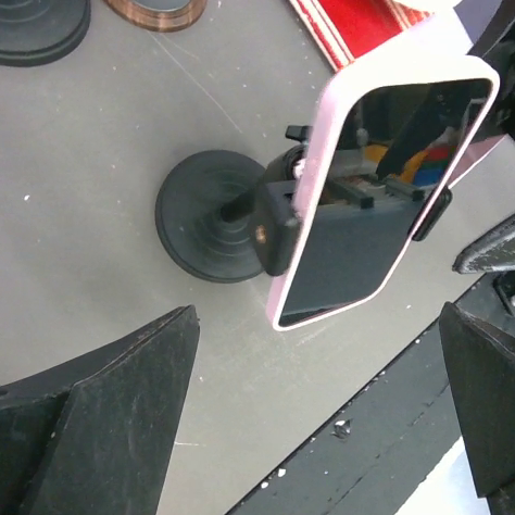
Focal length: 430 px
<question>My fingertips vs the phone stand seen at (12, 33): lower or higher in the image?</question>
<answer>Lower</answer>
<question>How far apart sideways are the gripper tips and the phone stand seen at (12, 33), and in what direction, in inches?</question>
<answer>8.4 in left</answer>
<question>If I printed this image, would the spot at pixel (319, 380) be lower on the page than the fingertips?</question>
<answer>Yes</answer>
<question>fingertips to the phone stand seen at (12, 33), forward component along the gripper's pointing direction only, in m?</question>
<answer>Roughly 0.227 m</answer>
